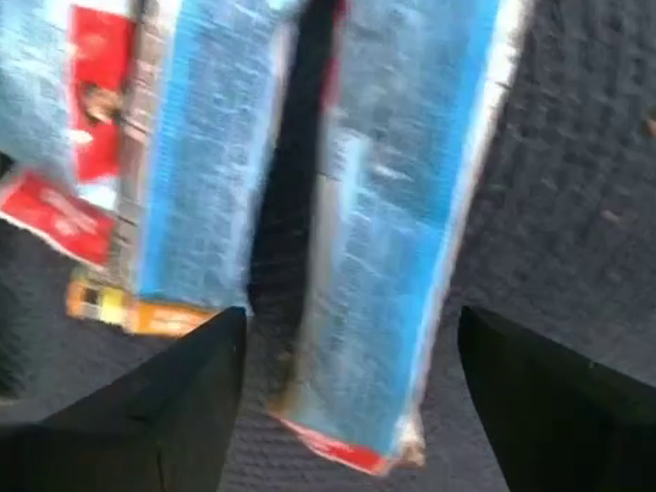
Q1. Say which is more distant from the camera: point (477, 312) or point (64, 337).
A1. point (64, 337)

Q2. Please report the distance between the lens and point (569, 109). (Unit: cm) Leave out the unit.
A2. 10.0

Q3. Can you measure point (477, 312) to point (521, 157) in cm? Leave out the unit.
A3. 3.7

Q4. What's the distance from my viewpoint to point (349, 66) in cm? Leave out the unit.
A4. 8.9

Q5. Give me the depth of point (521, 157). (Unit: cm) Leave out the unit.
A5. 10.5

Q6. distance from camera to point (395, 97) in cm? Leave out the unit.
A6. 8.7

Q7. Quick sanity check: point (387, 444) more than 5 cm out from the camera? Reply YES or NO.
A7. YES

